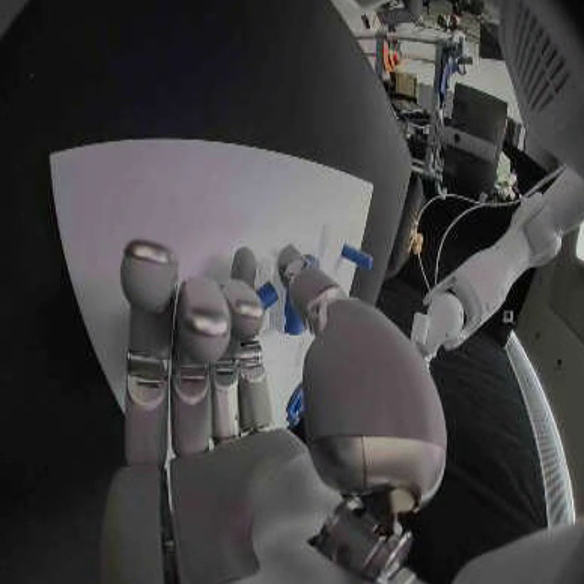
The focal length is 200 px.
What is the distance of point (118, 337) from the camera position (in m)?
0.087

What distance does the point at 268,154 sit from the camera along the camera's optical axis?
138 mm

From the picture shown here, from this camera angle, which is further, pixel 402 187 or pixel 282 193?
pixel 402 187

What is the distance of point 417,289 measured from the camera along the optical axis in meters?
2.558

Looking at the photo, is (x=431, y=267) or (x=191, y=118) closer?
(x=191, y=118)

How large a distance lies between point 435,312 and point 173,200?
46.9cm

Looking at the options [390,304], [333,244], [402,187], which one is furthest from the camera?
[390,304]

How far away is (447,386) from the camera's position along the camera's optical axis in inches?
48.19

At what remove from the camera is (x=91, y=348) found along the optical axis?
0.075 meters

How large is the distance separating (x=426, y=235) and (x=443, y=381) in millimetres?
1788

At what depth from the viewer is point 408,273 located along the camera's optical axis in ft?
8.717

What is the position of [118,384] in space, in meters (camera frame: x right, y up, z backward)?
(-0.109, -0.045, -0.091)

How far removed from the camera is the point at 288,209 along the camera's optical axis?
17.4 cm

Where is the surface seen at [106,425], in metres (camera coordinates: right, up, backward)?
(-0.127, -0.072, -0.088)

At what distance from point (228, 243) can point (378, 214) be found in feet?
1.231

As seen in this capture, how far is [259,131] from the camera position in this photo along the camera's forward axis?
12.7cm

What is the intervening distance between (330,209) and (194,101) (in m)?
0.173

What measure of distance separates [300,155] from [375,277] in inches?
18.94

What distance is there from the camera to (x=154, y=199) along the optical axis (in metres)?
0.087

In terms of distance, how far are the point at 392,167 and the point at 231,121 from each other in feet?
1.366

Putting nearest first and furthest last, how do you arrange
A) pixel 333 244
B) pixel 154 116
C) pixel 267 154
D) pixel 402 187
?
pixel 154 116
pixel 267 154
pixel 333 244
pixel 402 187

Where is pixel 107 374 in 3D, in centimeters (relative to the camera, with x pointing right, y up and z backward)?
(-11.0, -3.7, -8.4)

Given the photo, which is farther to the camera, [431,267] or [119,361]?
[431,267]
